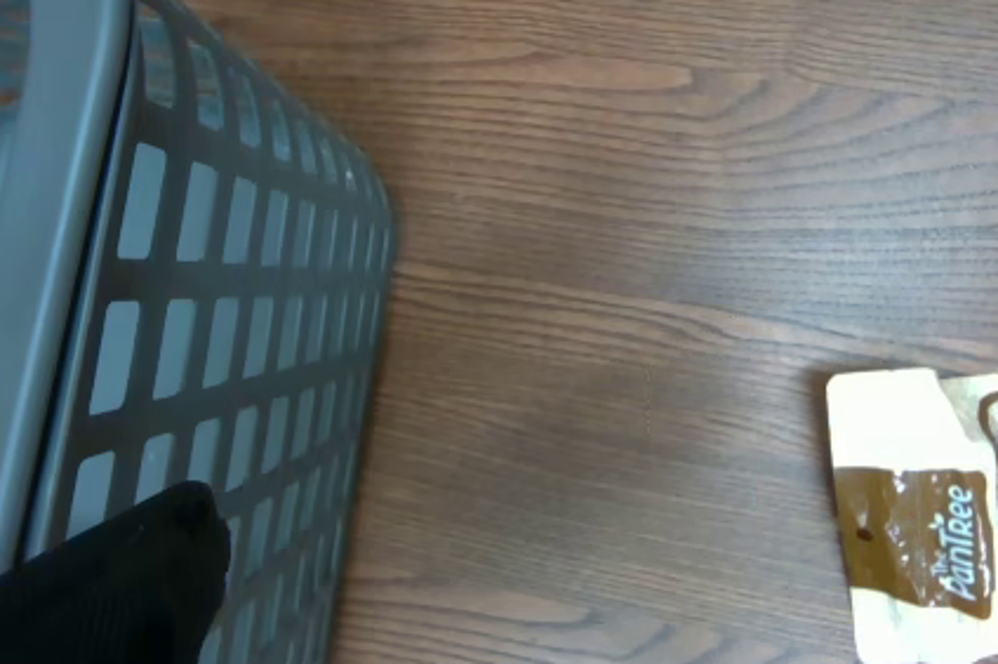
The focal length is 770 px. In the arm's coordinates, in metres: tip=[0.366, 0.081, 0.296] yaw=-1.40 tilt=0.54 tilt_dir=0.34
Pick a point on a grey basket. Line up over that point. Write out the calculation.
Grey basket: pixel (121, 234)
Where the gripper would land: (656, 369)
Error right in the picture ≈ -0.110 m
Error up in the picture ≈ 0.042 m
Picture right, in the arm's axes = (cos(yaw), sin(yaw)) = (cos(-1.40), sin(-1.40)) = (0.170, -0.985)
Picture up, in the arm's axes = (-sin(yaw), cos(yaw)) = (0.985, 0.170)
Move = error right × picture right + error up × picture up = -0.110 × (0.170, -0.985) + 0.042 × (0.985, 0.170) = (0.023, 0.115) m
Target = tip + move = (0.366, 0.081) + (0.023, 0.115) = (0.389, 0.196) m
Distance to move = √(0.023² + 0.115²) = 0.117 m
Lined up already (within 0.02 m)? 0.117 ≥ 0.02, so no
